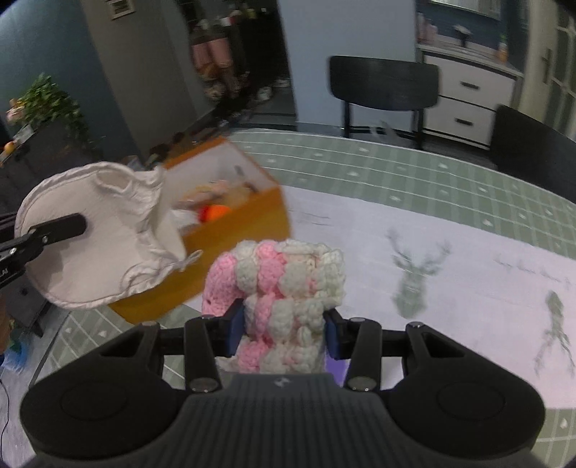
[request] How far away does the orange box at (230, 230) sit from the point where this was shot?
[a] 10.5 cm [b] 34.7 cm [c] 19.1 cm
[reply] [b]
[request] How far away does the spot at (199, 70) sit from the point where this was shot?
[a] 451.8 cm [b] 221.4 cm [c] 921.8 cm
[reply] [b]
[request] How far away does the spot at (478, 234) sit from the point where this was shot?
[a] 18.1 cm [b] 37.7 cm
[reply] [b]
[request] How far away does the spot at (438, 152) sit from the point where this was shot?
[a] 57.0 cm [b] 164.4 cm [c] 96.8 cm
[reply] [b]
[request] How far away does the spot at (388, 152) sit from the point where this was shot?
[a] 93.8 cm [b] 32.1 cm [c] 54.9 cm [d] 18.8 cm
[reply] [c]
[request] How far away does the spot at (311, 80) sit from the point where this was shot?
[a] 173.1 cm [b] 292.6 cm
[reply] [a]
